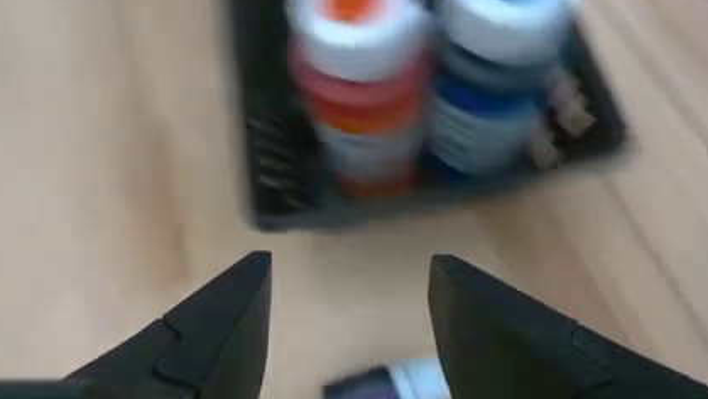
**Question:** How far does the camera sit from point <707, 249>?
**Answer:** Roughly 20.4 centimeters from the viewpoint.

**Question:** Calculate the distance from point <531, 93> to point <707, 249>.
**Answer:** Around 10.5 centimeters.

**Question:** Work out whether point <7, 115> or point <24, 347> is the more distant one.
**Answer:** I'd go with point <7, 115>.

